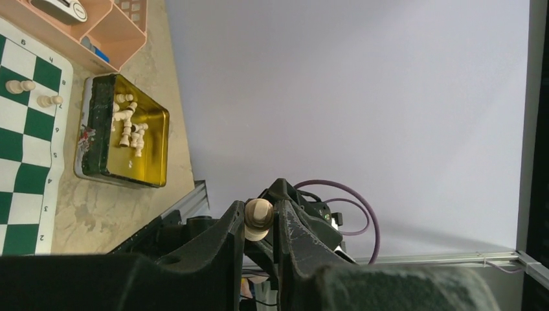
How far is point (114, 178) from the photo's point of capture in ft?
1.454

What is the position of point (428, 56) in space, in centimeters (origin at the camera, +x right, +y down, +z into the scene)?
(39.6, -26.9, 73.1)

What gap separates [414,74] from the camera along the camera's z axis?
74.3cm

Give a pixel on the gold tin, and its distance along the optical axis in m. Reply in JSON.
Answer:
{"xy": [87, 126], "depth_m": 0.429}

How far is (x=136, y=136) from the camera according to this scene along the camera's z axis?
547mm

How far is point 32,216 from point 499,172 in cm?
102.2

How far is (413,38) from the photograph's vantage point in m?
0.725

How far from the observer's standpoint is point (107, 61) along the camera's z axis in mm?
463

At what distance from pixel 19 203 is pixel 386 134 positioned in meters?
0.778

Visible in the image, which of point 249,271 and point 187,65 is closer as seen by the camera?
point 187,65

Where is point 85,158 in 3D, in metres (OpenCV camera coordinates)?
(-0.292, 0.000, 0.415)

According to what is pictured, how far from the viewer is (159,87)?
2.222ft

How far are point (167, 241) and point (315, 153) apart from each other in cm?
45.9

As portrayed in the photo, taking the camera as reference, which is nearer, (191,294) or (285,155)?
(191,294)

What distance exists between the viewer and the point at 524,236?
2.612ft

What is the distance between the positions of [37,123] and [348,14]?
27.88 inches

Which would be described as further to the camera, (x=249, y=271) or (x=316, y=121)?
(x=249, y=271)

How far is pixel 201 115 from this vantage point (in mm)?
839
